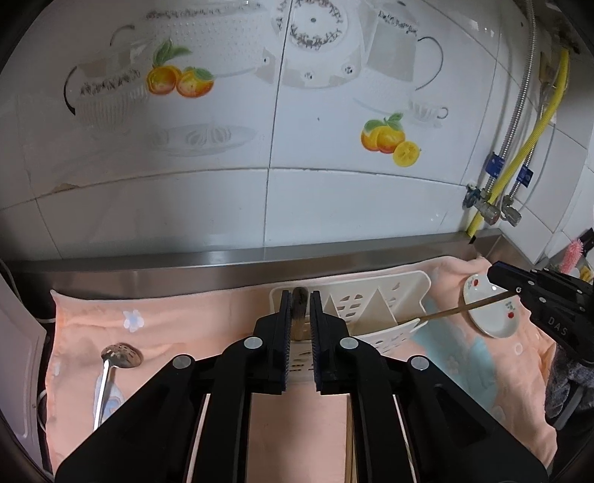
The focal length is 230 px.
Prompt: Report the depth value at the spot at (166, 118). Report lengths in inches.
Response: 6.6 in

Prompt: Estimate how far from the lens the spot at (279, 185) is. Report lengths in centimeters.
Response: 25.3 cm

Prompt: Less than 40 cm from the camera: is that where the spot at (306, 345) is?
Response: yes

